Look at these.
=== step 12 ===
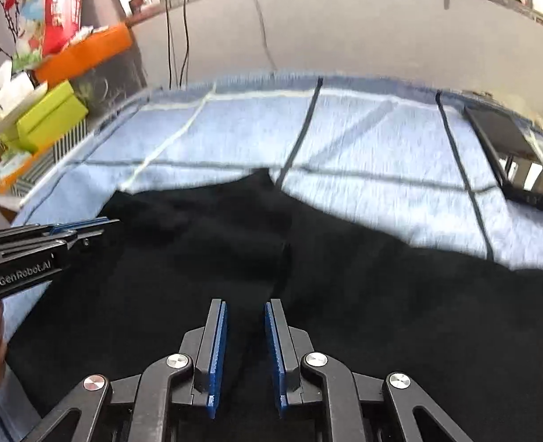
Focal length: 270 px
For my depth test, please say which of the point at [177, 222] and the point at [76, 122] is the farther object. The point at [76, 122]
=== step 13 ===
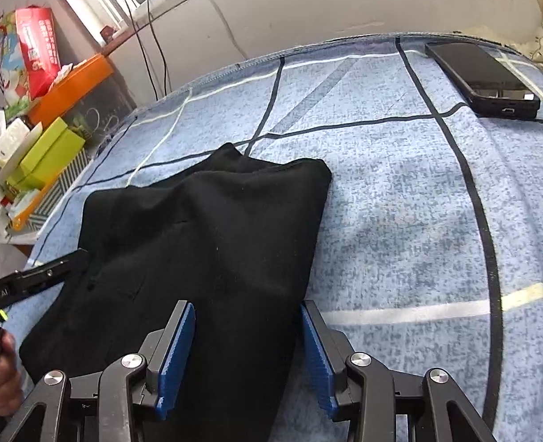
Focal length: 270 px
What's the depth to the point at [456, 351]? 8.3 cm
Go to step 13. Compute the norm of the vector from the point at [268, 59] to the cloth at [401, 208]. 30.6 cm
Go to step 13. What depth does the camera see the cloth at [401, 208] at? 13.8 cm
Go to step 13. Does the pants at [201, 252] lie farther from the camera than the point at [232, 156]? No
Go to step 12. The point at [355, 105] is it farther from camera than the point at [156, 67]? No
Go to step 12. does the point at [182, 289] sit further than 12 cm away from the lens Yes
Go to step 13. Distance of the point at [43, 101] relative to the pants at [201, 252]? 71.8 cm
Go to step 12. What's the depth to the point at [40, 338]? 13.2 cm
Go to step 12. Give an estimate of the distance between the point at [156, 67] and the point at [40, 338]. 70.6 cm
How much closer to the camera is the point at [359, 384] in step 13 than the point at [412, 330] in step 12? 4.5 cm
